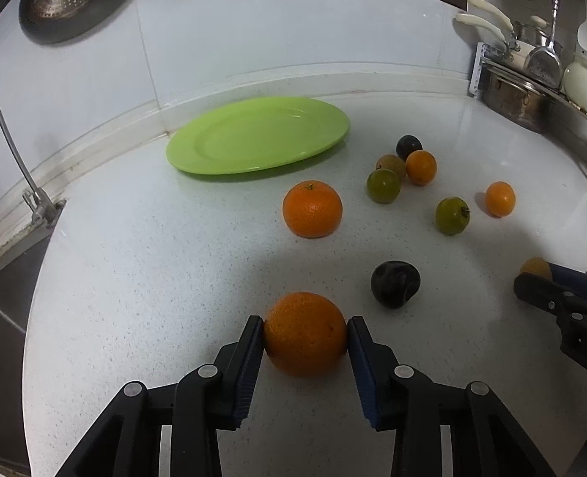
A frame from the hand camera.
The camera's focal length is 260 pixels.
> How much larger is the depth of the surface at (x=361, y=151) than that of the large orange at (x=304, y=329), in meters?
Approx. 0.168m
> Say the depth of the surface at (x=455, y=333). (in meters)
Approx. 0.123m
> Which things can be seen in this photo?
A plate, several round fruits in orange, green and dark colours, black gripper fingers, metal pots and utensils, and part of a sink are in view.
> What's the camera's distance to the green plate at (x=257, y=135), in meters?
Approx. 0.296m
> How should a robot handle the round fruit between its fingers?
Grip it gently to avoid bruising it.
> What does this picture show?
A black gripper holds an orange fruit over a pale countertop scattered with other small round fruits, with a plate and some cookware behind them.
